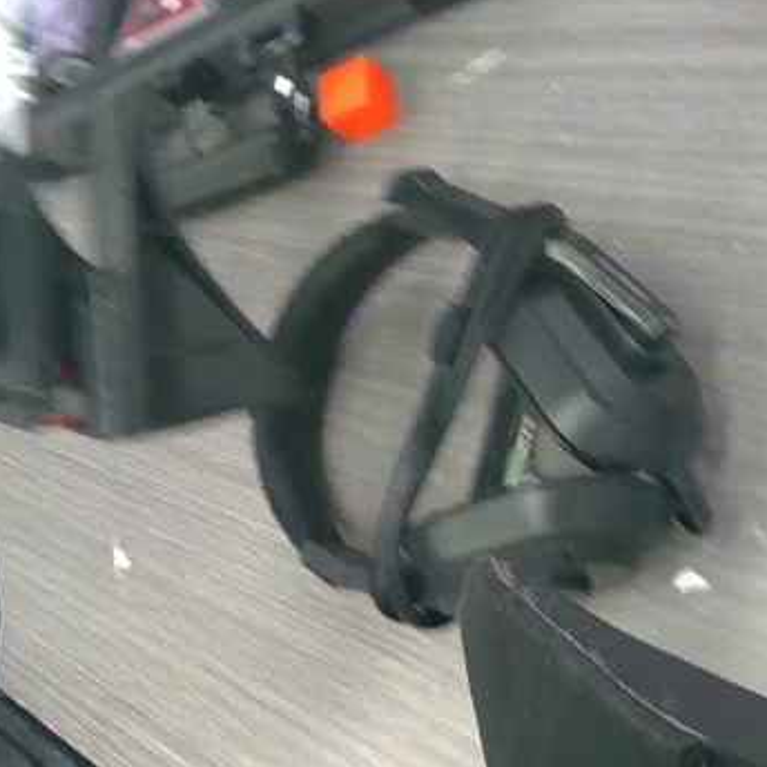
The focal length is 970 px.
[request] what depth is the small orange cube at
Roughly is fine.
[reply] Maybe 17 in.
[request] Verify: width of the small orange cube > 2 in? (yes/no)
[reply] No
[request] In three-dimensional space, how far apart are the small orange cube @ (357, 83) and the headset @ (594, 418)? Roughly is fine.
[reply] I get 9 in.
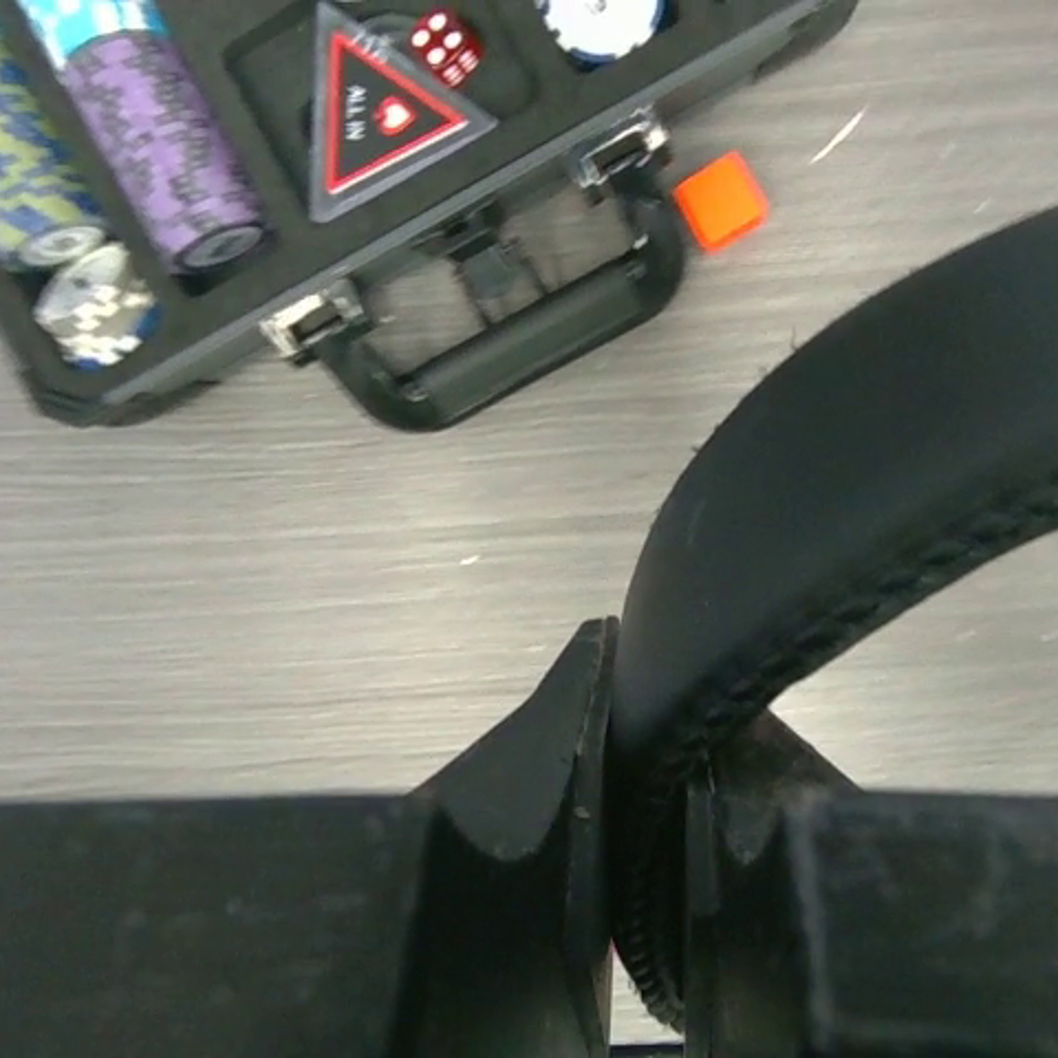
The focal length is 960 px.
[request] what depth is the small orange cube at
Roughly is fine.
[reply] Maybe 14 in.
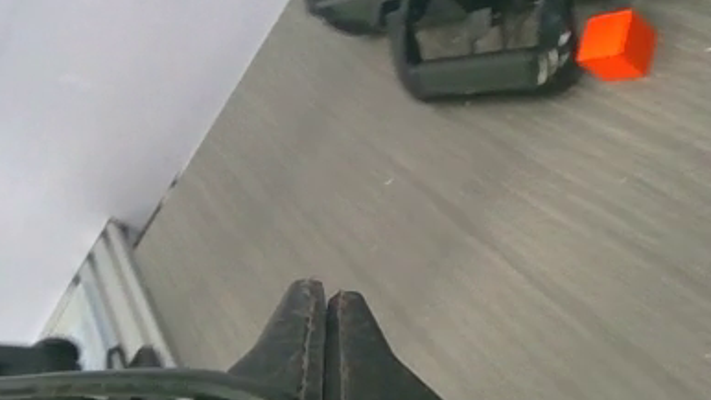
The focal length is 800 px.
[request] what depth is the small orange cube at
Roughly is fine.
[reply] Maybe 15 in.
